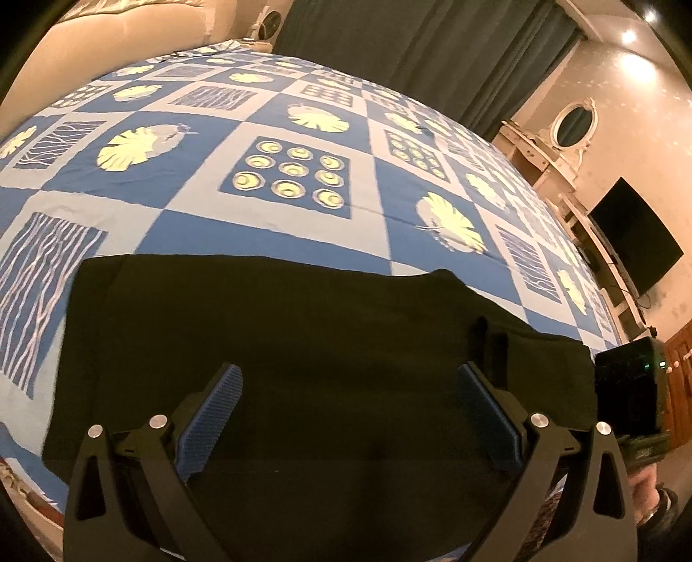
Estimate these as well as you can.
Query: How far away does the spot at pixel <368, 154> sit from the point where this was shot?
Options: 40.4 cm | 25.4 cm
Result: 40.4 cm
Query: Need to know if the spot at pixel <400, 255> is further from the camera than the spot at pixel <402, 90>.
Options: No | Yes
Result: No
Query: Given the spot at pixel <302, 371> and the spot at pixel <539, 427>, return the one closer to the camera.
Options: the spot at pixel <302, 371> | the spot at pixel <539, 427>
Result: the spot at pixel <539, 427>
Query: what depth is the spot at pixel <419, 85> at
Options: 423.9 cm | 844.1 cm | 212.9 cm
Result: 212.9 cm
Query: The spot at pixel <487, 97> — depth?
Options: 131.3 cm | 211.0 cm
Result: 211.0 cm
Query: need distance the spot at pixel <302, 371> to the spot at pixel <419, 85>
Options: 626.1 cm | 307.1 cm
Result: 307.1 cm
